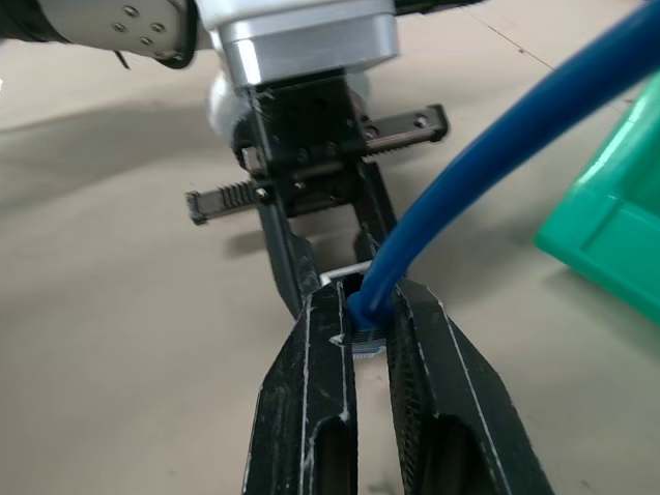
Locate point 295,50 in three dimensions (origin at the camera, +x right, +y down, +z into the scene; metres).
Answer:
(-0.009, -0.055, 0.112)

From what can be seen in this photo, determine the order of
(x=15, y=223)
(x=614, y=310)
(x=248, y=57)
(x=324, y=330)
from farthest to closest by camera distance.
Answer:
(x=15, y=223) > (x=614, y=310) > (x=248, y=57) > (x=324, y=330)

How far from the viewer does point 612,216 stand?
0.135m

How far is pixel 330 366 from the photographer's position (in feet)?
0.216

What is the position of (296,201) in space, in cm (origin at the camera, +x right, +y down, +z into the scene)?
(-1.2, -1.7, 14.7)

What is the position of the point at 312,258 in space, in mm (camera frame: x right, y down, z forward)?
(-6, 4, 141)

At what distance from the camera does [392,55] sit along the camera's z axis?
0.118 m

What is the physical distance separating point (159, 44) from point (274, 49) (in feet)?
0.365

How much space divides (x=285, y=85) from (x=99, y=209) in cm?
12.6

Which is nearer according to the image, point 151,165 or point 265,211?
point 265,211

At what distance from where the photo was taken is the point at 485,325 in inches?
5.74

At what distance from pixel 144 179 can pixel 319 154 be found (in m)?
0.119

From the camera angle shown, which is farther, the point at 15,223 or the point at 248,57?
the point at 15,223

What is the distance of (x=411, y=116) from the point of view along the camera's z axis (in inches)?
5.82

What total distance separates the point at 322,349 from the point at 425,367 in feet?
0.055

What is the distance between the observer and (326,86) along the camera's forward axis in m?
0.134

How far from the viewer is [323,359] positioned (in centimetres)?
6.7

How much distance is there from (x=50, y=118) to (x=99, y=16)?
0.107 m

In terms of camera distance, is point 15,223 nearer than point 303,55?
No

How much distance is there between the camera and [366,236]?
0.148 m

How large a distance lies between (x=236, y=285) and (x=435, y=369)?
11.4 cm

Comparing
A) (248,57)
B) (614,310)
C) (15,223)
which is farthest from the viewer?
(15,223)

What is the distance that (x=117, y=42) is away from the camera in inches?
7.53
